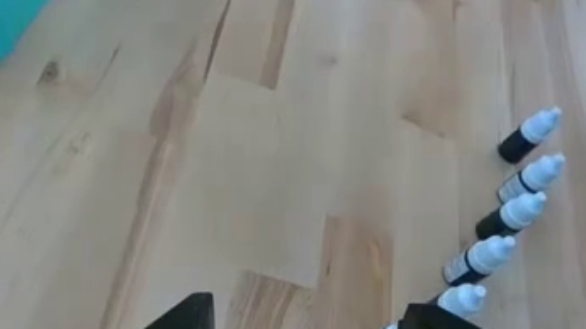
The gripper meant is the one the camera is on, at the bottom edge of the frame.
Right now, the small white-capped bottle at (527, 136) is 31 centimeters from the gripper tips.
